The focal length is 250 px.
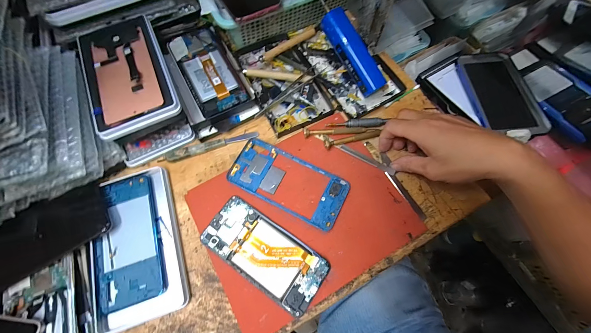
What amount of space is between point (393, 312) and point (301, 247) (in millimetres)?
254

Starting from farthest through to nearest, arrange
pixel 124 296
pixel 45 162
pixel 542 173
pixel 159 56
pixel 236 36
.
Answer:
pixel 236 36, pixel 159 56, pixel 124 296, pixel 45 162, pixel 542 173

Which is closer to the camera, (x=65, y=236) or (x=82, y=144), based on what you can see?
(x=82, y=144)

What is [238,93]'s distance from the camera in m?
0.37

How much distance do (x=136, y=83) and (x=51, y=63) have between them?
10.2 cm

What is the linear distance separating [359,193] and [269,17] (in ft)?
0.96

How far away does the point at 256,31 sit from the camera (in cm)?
39.4

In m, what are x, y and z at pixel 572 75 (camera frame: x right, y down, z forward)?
(0.436, -0.143, 0.393)

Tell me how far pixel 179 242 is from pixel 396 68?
41.3cm

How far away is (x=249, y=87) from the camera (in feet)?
1.21

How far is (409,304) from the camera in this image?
437mm

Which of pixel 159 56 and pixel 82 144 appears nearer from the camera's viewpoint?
pixel 82 144

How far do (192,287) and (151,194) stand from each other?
0.13m

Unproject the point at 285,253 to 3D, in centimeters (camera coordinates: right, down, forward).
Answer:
(-1.3, 10.5, 30.1)

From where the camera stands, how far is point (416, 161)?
31.1 centimetres

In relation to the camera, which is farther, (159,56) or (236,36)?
(236,36)

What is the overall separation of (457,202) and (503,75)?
239 millimetres

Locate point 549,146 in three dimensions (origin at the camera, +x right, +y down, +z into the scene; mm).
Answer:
(385, -31, 379)

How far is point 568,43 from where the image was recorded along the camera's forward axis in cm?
43.4

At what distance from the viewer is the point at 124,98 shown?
0.31 meters

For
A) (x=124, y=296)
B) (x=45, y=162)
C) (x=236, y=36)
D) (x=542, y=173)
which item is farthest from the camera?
(x=236, y=36)

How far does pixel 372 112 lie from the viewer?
0.38m

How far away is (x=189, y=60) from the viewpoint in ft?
1.25
